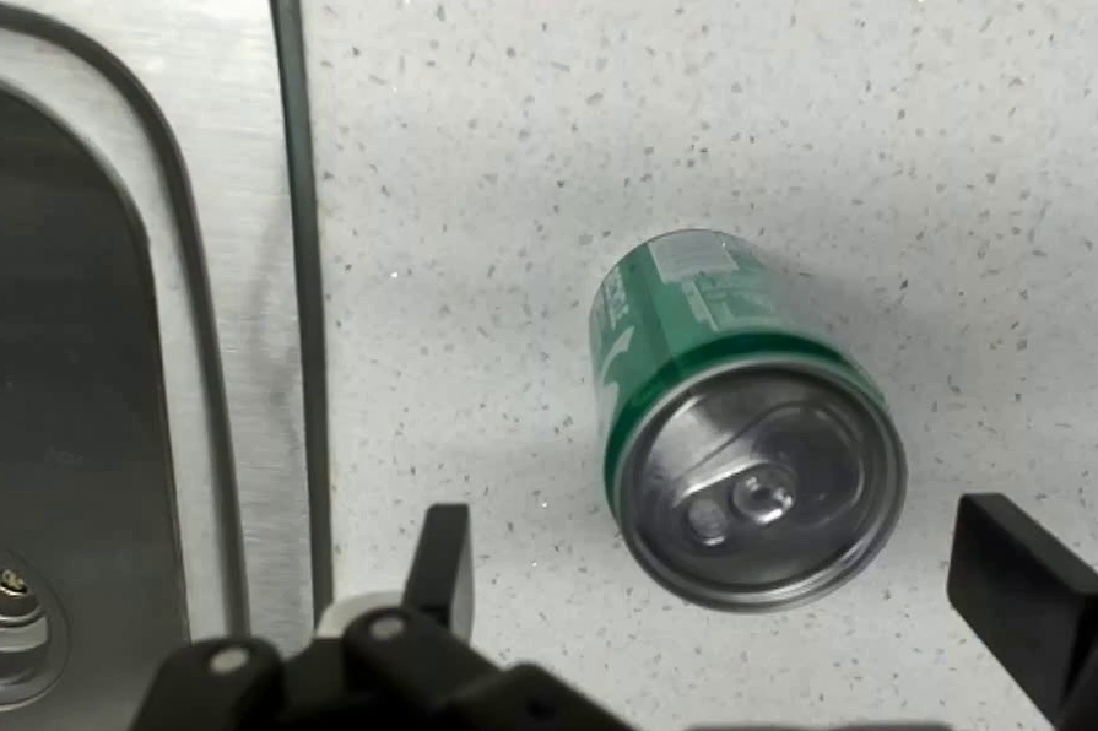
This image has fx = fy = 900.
Query: Is the 10 cm opening of the gripper wide enough for the green soda can at pixel (x=750, y=439)? Answer yes or no.
Result: yes
Query: Should the green soda can at pixel (x=750, y=439) be moved right or left so that it lands in the horizontal middle of the photo?
Result: left
